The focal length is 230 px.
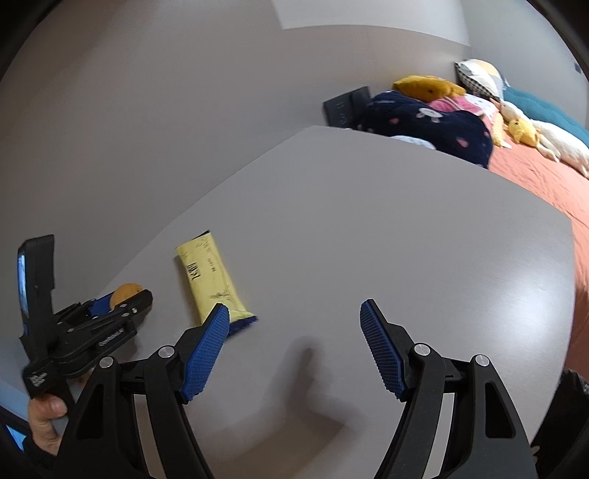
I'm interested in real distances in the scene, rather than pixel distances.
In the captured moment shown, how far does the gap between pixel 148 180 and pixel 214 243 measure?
153 mm

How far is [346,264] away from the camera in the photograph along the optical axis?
0.625 ft

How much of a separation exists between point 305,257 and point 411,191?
5.55 inches

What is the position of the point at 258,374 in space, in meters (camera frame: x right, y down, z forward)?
(-0.027, 0.094, 0.148)

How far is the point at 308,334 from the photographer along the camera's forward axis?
0.16 metres

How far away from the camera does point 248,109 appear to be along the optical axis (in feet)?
1.05

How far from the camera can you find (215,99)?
0.908 feet

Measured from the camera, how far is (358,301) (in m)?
0.17

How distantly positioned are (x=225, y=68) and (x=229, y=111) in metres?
0.07

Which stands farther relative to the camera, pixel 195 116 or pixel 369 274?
pixel 195 116

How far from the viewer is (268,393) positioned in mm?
137

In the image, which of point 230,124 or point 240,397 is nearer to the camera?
point 240,397

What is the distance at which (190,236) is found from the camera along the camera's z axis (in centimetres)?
28.4

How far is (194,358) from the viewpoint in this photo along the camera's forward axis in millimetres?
72

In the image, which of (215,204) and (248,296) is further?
(215,204)

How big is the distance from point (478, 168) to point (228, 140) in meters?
0.38

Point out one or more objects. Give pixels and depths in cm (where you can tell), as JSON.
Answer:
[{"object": "yellow packet", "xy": [210, 280], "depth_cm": 19.1}, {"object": "navy blanket", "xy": [427, 125], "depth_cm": 32.5}, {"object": "plush toy", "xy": [125, 292], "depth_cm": 19.6}, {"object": "bed", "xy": [534, 173]}]

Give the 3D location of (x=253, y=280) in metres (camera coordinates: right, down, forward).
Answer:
(-0.039, 0.031, 0.207)
